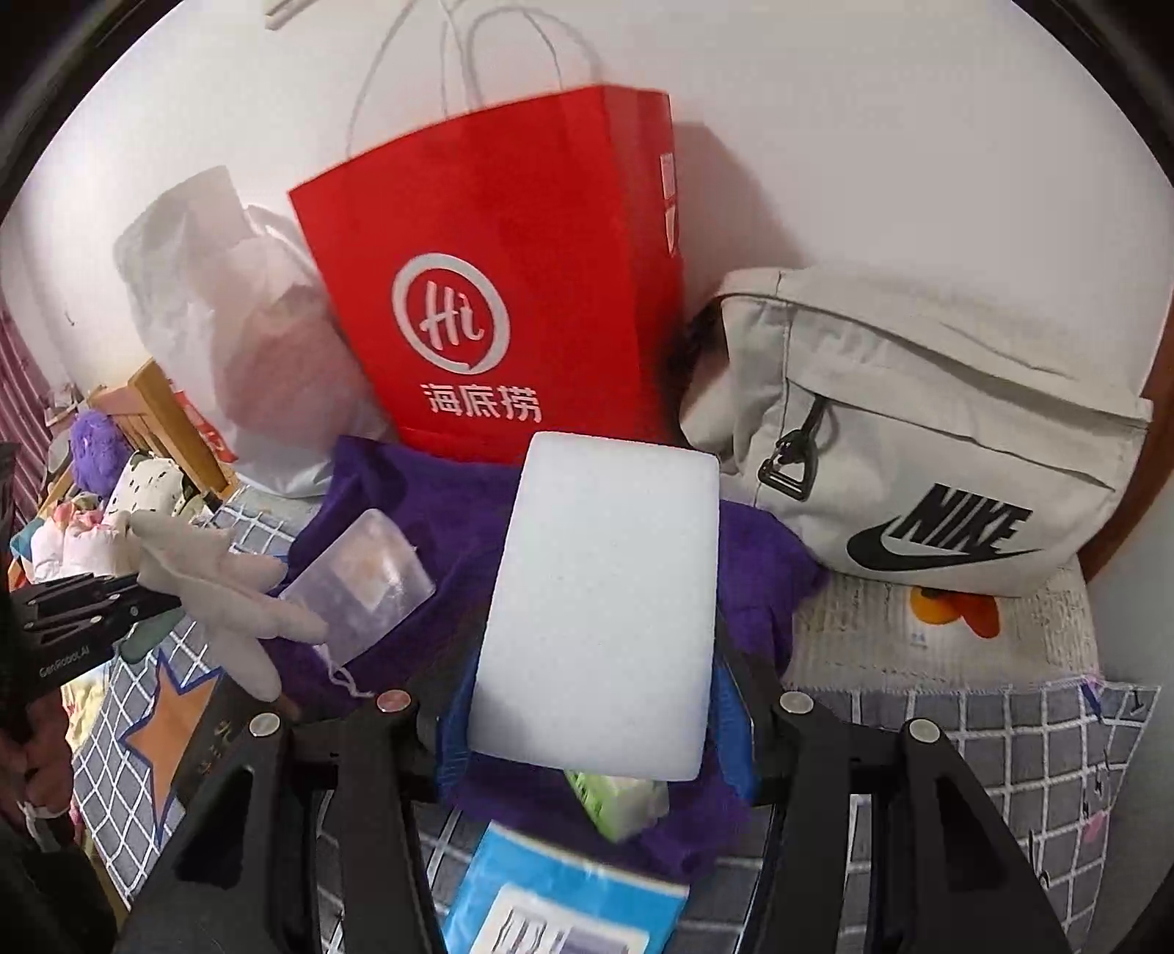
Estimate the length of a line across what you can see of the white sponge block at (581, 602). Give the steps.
Physical size ~ 5.1 cm
Edges: (494, 591), (714, 621)
Apparent size = sqrt((714 - 494)**2 + (621 - 591)**2) = 222 px
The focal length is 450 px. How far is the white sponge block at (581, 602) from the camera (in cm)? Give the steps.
Depth = focal length * physical size / apparent size = 450 * 5.1 / 222 = 10.3 cm
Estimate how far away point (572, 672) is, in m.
0.093
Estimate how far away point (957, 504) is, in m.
0.192
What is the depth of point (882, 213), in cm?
21.3
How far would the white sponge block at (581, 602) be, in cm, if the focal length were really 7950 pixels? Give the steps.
Depth = focal length * physical size / apparent size = 7950 * 5.1 / 222 = 182.6 cm
